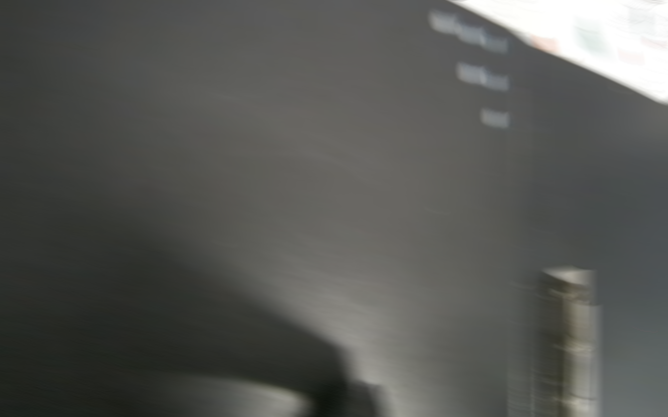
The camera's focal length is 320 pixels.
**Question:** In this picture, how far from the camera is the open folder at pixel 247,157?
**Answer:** around 8.6 centimetres

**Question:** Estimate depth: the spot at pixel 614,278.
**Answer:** around 17.4 centimetres

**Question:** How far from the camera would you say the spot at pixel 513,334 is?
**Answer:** around 13.2 centimetres

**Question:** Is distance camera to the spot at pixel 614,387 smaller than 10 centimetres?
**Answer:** no

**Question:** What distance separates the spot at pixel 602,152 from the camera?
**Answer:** around 17.6 centimetres

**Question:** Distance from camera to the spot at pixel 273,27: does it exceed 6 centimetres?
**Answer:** yes

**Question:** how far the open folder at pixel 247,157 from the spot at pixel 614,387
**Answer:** around 23.1 centimetres

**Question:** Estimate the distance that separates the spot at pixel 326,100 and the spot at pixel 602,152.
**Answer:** around 17.7 centimetres

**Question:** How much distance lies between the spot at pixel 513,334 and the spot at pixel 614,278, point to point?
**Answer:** around 9.7 centimetres

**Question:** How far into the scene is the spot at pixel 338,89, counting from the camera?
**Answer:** around 10.0 centimetres

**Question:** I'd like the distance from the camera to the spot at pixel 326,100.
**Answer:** around 9.8 centimetres

